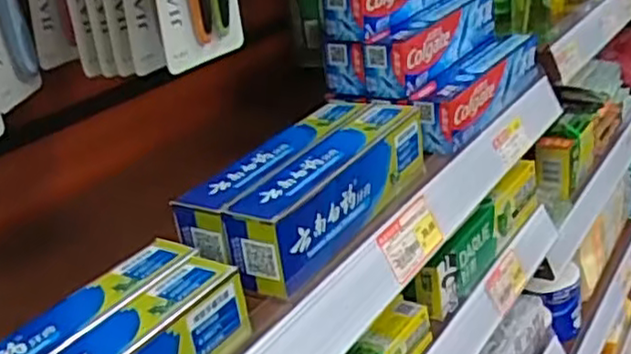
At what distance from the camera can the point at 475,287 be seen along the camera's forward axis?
66.1 cm

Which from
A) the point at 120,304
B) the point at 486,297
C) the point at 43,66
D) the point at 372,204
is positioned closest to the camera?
the point at 120,304

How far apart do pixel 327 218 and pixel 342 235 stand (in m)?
0.020

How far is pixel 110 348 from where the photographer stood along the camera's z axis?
31.6 cm

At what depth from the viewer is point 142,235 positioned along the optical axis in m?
0.608

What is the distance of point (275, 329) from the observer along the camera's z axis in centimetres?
38.9

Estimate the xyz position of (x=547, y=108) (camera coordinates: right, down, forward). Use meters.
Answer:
(0.234, -0.069, 0.702)

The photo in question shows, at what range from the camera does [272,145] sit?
1.597 ft

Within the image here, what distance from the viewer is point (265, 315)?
15.39 inches

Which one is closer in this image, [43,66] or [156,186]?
[43,66]

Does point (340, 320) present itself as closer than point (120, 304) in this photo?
No

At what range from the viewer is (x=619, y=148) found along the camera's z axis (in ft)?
3.649

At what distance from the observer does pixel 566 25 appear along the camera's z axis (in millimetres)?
775

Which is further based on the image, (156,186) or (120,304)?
(156,186)

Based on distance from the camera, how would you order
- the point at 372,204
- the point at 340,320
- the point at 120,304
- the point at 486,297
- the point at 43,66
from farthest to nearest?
the point at 486,297 > the point at 43,66 > the point at 372,204 > the point at 340,320 > the point at 120,304

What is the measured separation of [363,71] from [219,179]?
7.71 inches

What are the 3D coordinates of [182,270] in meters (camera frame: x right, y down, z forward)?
(-0.071, 0.050, 0.370)

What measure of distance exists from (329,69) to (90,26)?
0.704ft

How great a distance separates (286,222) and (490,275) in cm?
33.4

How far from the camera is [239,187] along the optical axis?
1.453 ft

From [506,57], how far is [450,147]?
0.136 m

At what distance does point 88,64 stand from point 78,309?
0.211m

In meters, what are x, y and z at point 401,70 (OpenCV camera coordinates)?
(0.070, -0.087, 0.566)
